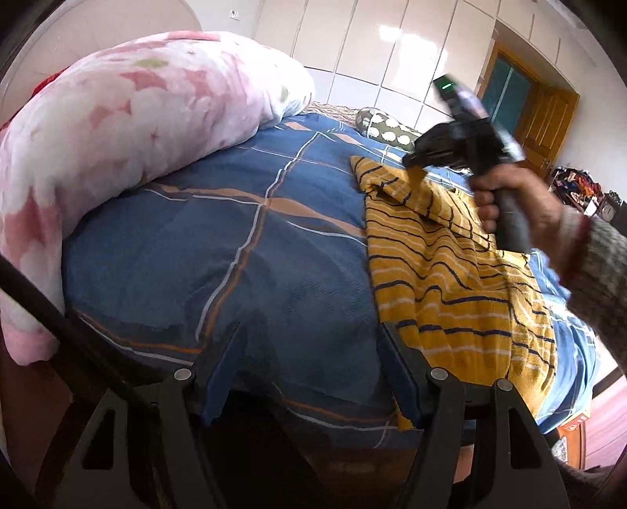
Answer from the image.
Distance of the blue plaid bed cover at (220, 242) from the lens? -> 20.9 centimeters
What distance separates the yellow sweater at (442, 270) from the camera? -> 23.6 centimeters
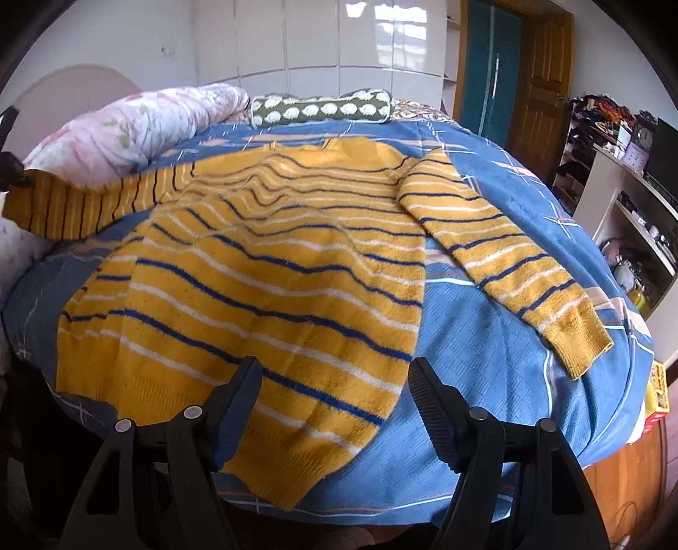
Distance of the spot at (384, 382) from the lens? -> 14.3 centimeters
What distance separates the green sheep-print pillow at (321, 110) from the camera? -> 58.4 centimeters
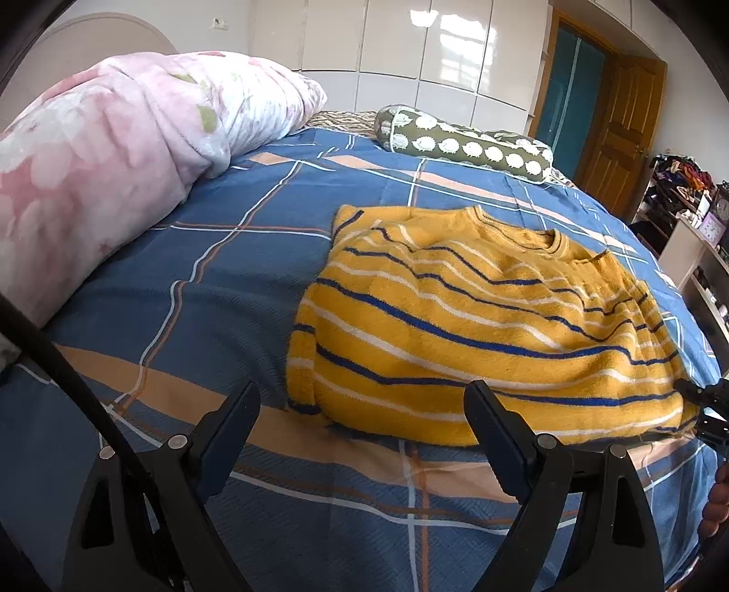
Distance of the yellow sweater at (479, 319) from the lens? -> 16.3 centimeters
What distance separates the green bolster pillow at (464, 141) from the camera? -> 47.4 centimeters
